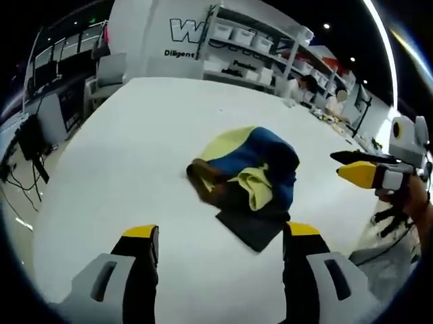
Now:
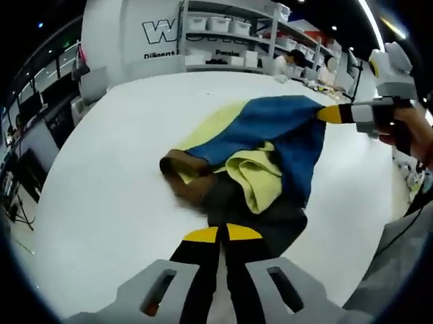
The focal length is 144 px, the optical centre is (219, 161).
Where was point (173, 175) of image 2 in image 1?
[196, 179]
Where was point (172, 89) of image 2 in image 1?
[193, 100]
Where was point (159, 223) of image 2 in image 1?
[186, 207]
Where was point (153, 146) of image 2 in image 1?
[181, 155]
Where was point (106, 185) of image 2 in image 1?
[144, 176]
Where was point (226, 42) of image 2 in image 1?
[246, 55]
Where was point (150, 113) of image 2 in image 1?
[175, 122]
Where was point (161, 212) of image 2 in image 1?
[187, 201]
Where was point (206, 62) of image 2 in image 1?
[222, 70]
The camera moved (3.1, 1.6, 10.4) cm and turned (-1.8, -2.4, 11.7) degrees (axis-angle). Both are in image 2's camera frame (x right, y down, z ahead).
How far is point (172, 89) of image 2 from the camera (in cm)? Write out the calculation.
Match in image 1: (193, 100)
Lens distortion: too large to triangulate
Estimated depth: about 46.8 cm
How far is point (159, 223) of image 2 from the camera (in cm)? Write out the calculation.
Match in image 1: (186, 207)
Lens distortion: too large to triangulate
Estimated depth: about 12.6 cm
